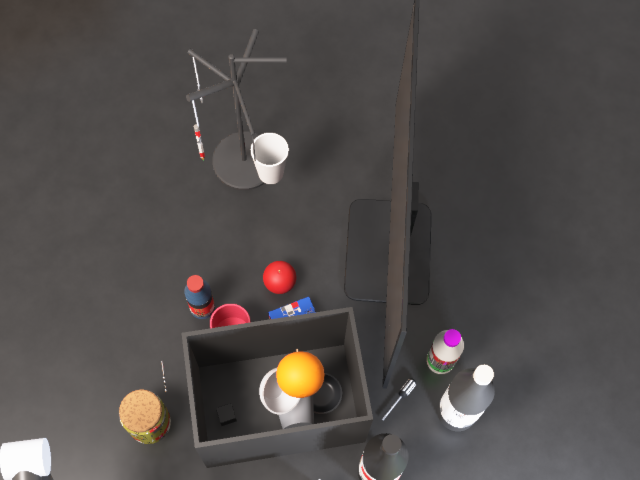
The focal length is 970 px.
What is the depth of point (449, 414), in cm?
176.3
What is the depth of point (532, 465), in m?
1.825
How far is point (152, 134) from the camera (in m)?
2.068
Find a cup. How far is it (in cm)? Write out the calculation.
Pixel: (270, 154)
Edge pixels: (271, 133), (271, 183)
Size in the image = 183 - 133 = 50 px
Real size: about 9.8 cm
Distance = focal length * real size / size in the image = 970 * 9.8 / 50 = 190.1 cm
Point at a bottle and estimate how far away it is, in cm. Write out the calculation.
Pixel: (466, 398)
Edge pixels: (450, 383), (484, 410)
Size in the image = sqrt((484 - 450)^2 + (410 - 383)^2) = 43 px
Real size: about 7.2 cm
Distance = focal length * real size / size in the image = 970 * 7.2 / 43 = 162.4 cm
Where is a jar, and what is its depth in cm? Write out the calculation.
Pixel: (144, 416)
Edge pixels: (129, 433), (161, 400)
Size in the image = sqrt((161 - 129)^2 + (433 - 400)^2) = 46 px
Real size: about 8.0 cm
Distance = focal length * real size / size in the image = 970 * 8.0 / 46 = 168.7 cm
